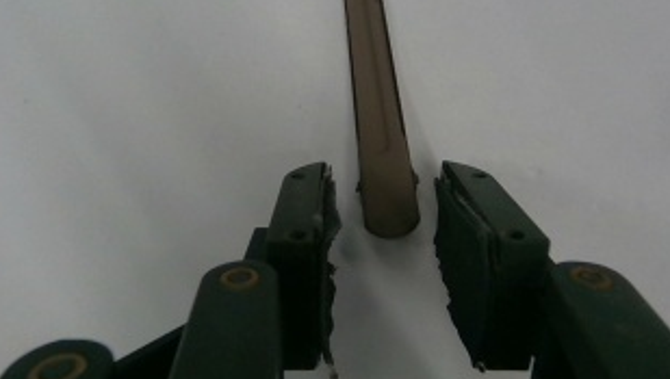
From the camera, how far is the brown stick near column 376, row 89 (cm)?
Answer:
11.5 centimetres.
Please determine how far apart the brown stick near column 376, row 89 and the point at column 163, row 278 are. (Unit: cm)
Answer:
7.4 centimetres.
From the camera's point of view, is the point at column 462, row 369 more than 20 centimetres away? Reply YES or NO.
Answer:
NO.
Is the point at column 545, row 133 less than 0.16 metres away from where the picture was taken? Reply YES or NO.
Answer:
YES.
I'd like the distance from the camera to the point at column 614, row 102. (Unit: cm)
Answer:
11.1 centimetres.
